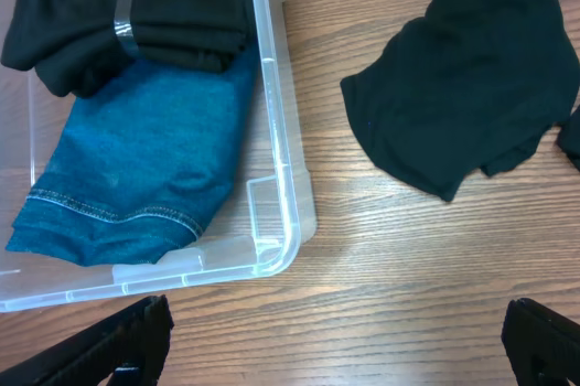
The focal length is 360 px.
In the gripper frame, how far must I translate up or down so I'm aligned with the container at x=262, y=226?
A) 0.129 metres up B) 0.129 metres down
B

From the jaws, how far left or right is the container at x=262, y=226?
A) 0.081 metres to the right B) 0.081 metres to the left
B

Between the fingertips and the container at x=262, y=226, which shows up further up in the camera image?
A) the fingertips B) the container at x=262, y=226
B

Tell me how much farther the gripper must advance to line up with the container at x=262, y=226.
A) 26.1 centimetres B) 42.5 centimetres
A

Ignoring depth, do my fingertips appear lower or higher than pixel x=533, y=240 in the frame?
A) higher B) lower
B

